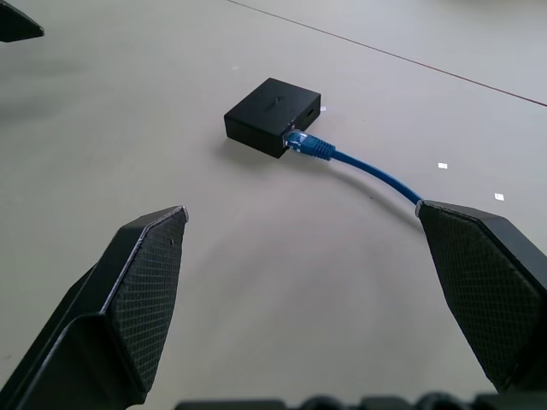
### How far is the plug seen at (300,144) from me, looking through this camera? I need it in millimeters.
~216 mm.

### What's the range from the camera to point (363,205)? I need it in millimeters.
~197 mm.

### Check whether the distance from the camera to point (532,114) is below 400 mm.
Yes.

